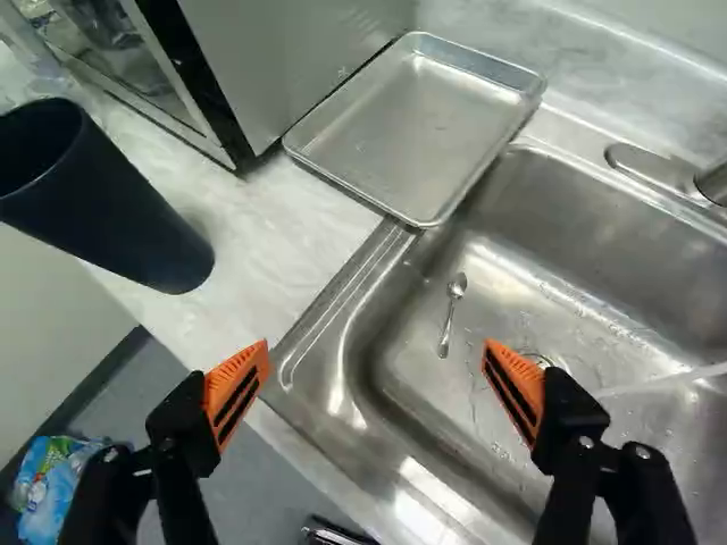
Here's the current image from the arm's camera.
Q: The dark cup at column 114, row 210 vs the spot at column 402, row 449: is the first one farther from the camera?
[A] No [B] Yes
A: A
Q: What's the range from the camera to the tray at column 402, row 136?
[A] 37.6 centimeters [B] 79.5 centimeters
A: A
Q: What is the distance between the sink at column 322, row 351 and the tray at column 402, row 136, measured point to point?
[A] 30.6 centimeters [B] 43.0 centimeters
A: A
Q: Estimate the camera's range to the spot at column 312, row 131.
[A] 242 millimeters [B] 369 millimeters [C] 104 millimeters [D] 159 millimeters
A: B
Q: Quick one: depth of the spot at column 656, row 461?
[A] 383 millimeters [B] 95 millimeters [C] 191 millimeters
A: B
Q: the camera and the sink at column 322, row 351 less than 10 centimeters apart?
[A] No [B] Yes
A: A
